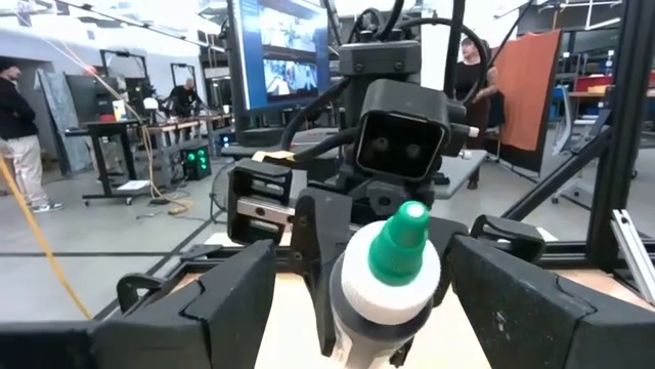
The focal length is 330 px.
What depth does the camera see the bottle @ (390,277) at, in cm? 10
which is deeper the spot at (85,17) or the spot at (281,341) spot at (85,17)
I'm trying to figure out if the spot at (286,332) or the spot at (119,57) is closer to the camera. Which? spot at (286,332)
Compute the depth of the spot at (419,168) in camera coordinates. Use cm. 20
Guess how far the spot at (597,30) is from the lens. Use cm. 443
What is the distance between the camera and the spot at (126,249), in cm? 273
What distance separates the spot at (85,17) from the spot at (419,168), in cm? 642
